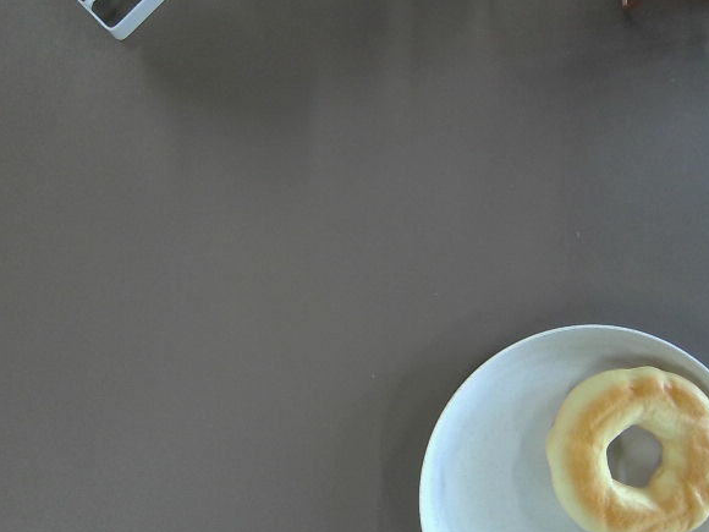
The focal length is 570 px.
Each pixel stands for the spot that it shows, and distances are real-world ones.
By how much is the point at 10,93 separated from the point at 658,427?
1.470ft

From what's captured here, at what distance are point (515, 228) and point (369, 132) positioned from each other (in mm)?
110

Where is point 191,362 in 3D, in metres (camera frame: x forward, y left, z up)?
(0.359, 0.102, -0.061)

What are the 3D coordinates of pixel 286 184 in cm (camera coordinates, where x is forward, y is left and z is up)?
(36.3, 4.3, 5.2)

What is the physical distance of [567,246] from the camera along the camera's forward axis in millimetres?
355

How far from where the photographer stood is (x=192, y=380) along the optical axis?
0.36 metres

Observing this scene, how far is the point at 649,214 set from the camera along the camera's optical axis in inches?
13.91

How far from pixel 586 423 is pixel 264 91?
0.28 meters

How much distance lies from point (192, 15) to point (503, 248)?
9.78 inches

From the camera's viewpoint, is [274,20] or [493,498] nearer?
[493,498]

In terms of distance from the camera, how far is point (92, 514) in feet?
1.17

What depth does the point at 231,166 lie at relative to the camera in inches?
14.35

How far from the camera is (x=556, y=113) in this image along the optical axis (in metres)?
0.36

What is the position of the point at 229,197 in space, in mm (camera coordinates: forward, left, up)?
(364, 79, 43)

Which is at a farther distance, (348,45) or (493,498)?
(348,45)

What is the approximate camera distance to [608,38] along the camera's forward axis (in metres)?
0.36

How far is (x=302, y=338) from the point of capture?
0.36 metres

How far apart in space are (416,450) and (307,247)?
5.69 inches

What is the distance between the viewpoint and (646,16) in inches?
14.16

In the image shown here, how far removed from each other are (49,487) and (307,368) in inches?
7.02
